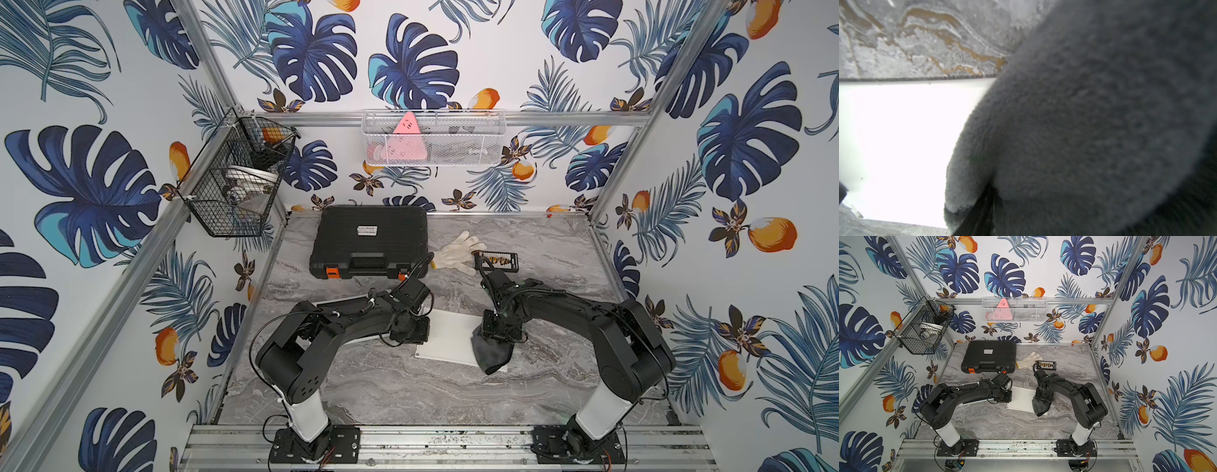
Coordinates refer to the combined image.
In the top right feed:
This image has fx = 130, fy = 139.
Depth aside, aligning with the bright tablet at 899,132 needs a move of 3.5 in to the left and 1.4 in up.
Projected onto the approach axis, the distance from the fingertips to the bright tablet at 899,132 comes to 0.7 in.
